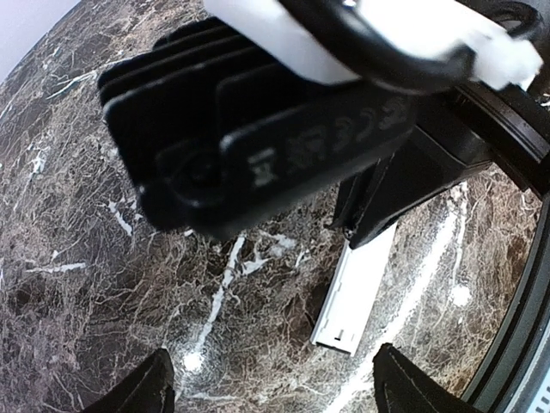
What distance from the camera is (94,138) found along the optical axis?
255 mm

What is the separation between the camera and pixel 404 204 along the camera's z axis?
9.6 cm

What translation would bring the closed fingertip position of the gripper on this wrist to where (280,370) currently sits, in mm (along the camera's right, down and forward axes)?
(7, 62, 96)

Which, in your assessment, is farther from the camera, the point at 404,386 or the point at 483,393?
the point at 483,393

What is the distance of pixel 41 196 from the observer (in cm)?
24.3

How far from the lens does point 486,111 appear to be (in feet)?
0.201

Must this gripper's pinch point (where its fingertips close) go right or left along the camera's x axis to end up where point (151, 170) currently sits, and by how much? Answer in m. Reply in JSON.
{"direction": "left", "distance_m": 0.018}

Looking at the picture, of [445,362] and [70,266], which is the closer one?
[445,362]

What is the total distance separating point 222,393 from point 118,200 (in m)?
0.179

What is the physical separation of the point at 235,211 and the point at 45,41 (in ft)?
1.729

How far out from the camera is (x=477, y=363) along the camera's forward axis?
17.3cm

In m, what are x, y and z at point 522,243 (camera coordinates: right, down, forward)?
(0.230, 0.032, 0.195)

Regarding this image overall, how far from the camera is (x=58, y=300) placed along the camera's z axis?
0.213 m

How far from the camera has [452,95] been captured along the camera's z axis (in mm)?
65

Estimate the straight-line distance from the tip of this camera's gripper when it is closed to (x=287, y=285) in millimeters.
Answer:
113

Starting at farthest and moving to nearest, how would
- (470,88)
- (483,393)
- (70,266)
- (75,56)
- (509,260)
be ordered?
(75,56) → (70,266) → (509,260) → (483,393) → (470,88)

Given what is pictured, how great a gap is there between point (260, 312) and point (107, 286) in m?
0.128

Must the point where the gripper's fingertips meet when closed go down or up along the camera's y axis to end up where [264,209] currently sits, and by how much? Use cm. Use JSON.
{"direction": "up", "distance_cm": 5.4}

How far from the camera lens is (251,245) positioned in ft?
0.705

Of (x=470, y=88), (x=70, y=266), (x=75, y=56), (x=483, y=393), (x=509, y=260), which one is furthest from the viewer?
(x=75, y=56)

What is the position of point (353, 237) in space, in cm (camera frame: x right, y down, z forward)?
(4.0, 1.4, 13.5)

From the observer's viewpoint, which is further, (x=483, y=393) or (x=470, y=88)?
(x=483, y=393)

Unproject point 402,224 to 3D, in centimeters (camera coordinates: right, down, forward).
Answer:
(10.3, 1.3, 21.0)

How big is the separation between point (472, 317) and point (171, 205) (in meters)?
0.245

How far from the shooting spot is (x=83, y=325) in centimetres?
20.6

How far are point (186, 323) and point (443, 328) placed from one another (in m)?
0.195

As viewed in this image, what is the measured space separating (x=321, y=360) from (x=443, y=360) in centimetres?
9.7
